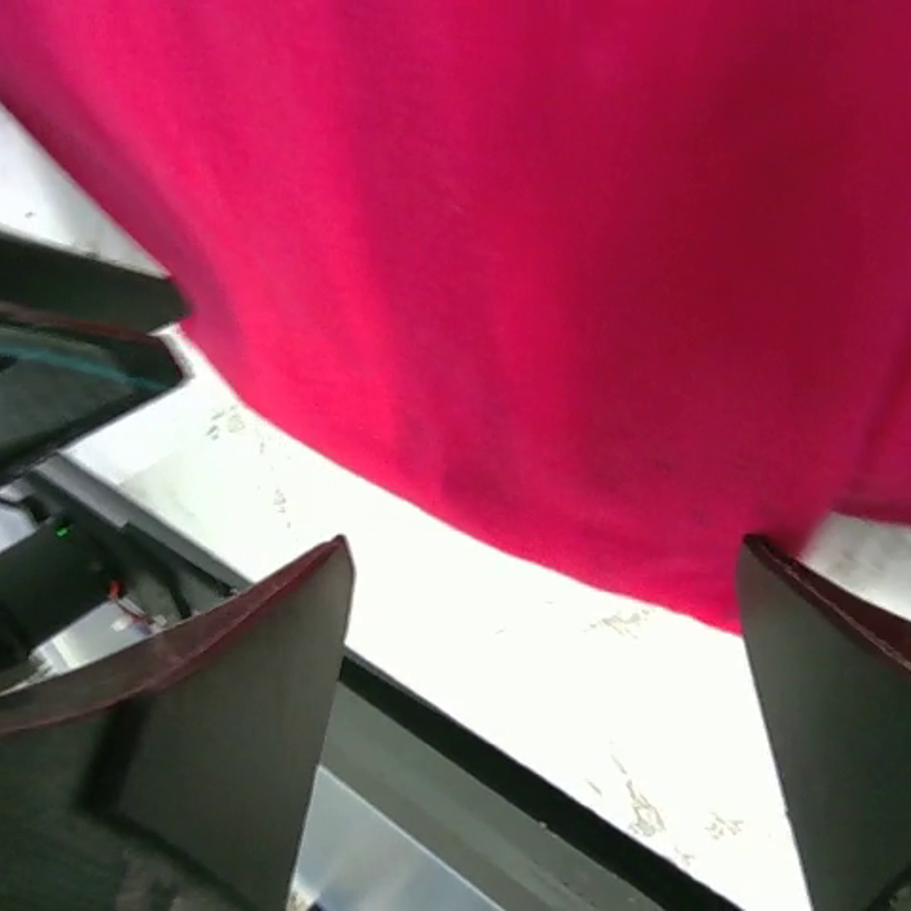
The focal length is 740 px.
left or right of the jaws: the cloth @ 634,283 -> Right.
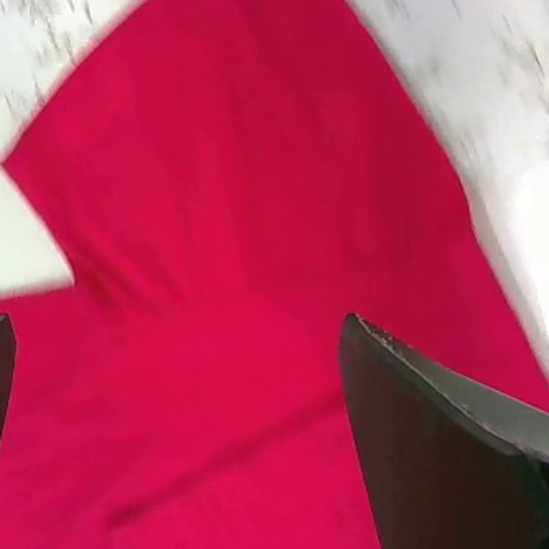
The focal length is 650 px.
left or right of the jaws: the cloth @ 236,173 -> Right.
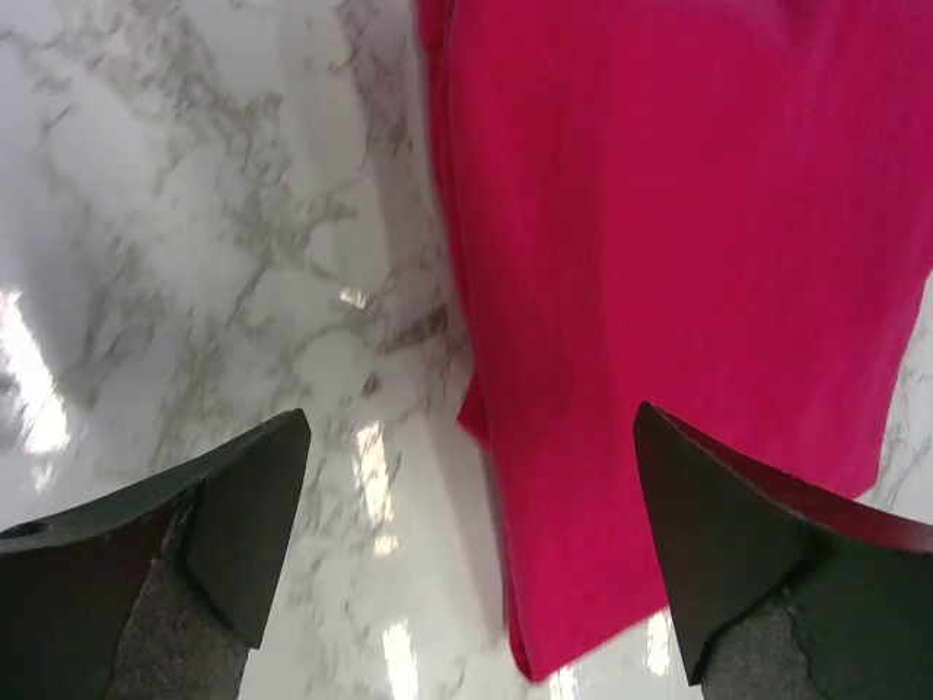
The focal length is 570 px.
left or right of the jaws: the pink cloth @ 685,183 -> Right.
